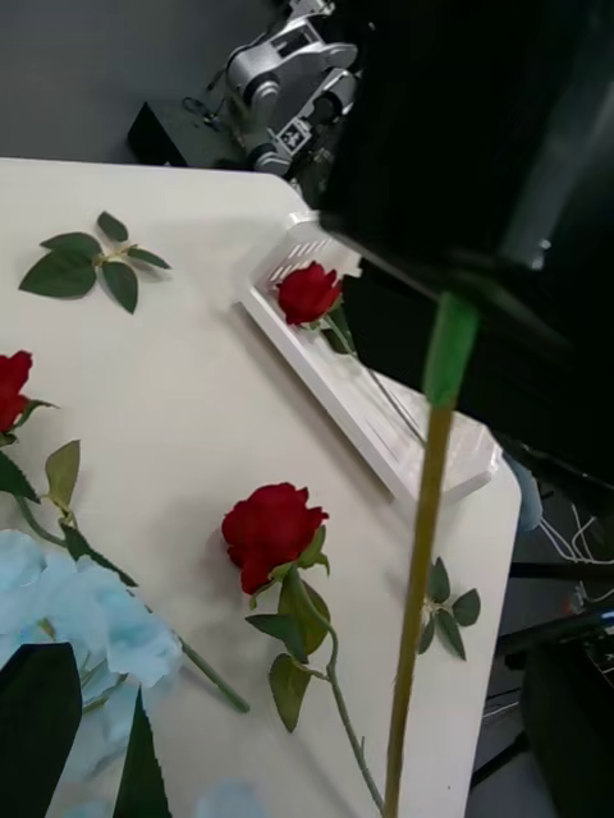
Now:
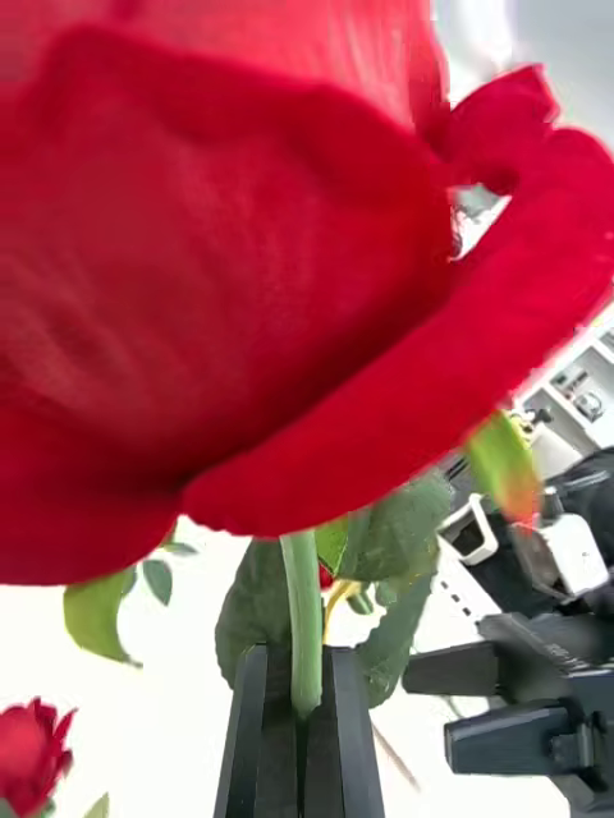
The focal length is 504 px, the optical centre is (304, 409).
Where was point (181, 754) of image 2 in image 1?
[154, 436]
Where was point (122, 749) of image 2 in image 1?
[91, 421]
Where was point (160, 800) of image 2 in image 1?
[135, 468]
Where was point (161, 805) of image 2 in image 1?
[137, 472]
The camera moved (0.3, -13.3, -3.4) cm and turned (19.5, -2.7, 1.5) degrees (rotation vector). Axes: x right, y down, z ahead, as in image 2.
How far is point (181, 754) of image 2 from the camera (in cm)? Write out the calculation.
Match in image 1: (154, 436)
Lens distortion: too large to triangulate
Depth by eye ~ 42.6 cm
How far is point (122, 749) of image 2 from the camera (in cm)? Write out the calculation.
Match in image 1: (91, 421)
Lens distortion: too large to triangulate
Depth by eye ~ 40.0 cm
